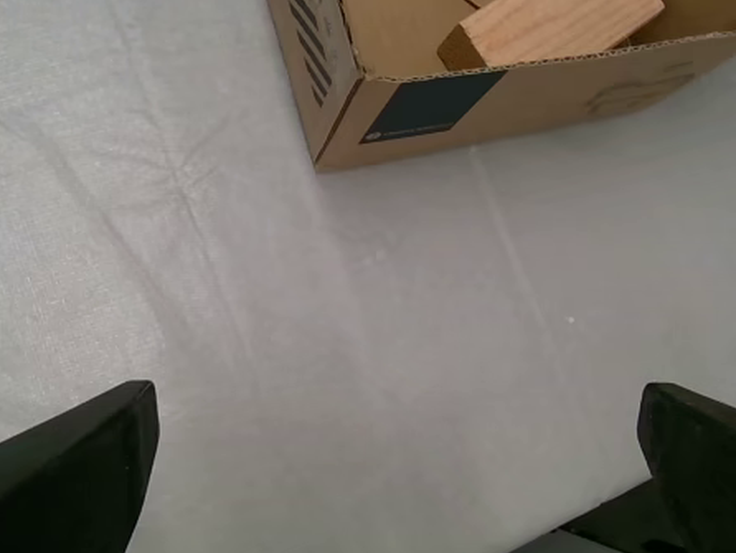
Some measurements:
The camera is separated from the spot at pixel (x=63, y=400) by 307 mm.
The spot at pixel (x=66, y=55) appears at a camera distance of 340 mm.
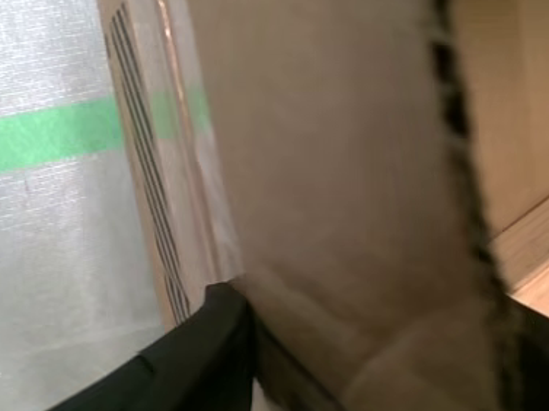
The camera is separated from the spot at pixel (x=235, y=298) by 96 mm.
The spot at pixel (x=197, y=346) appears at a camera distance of 77 mm.
